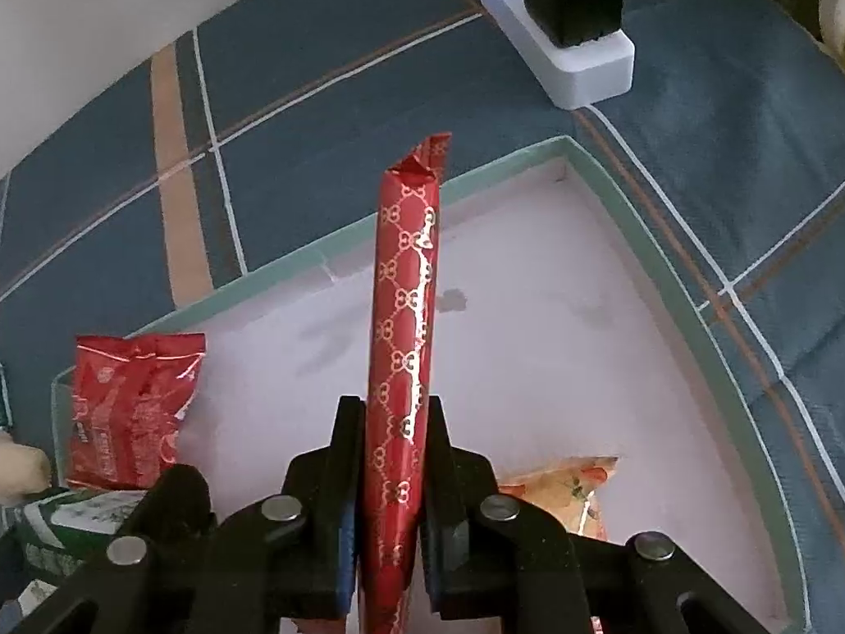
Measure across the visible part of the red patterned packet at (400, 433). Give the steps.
Actual size ≈ 1.0 cm
Endpoints: (366, 431), (424, 436)
Size in the image = √((424 - 366)² + (436 - 431)²) = 58 px
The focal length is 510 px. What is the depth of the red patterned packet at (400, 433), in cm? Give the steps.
Depth = focal length · actual size / size in the image = 510 · 1.0 / 58 = 8.8 cm
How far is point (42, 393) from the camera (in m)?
0.270
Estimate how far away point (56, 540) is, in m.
0.116
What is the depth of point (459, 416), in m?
0.197
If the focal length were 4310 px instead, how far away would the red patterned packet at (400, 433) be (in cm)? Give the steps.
Depth = focal length · actual size / size in the image = 4310 · 1.0 / 58 = 74.3 cm
